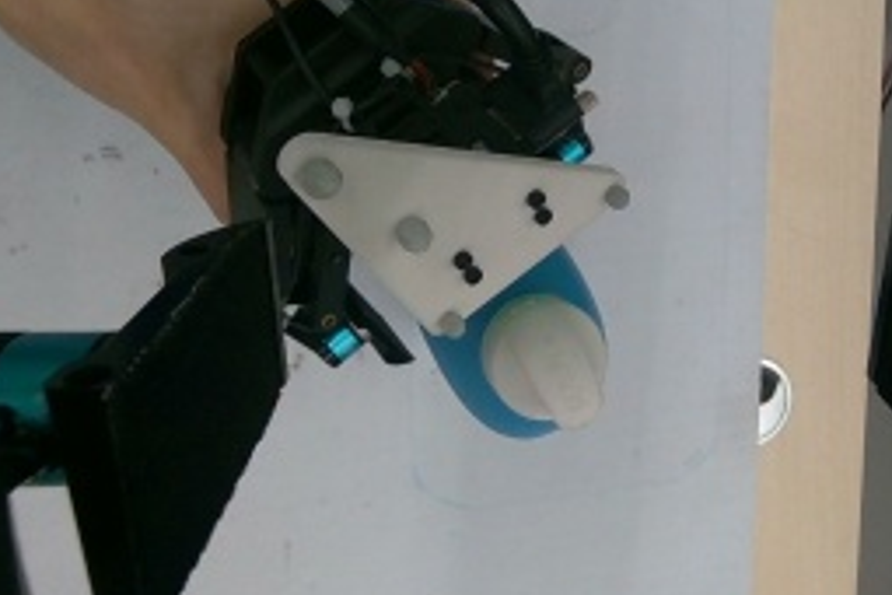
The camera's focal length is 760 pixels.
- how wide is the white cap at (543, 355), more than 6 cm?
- nope
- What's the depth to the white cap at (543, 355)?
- 0.200 m
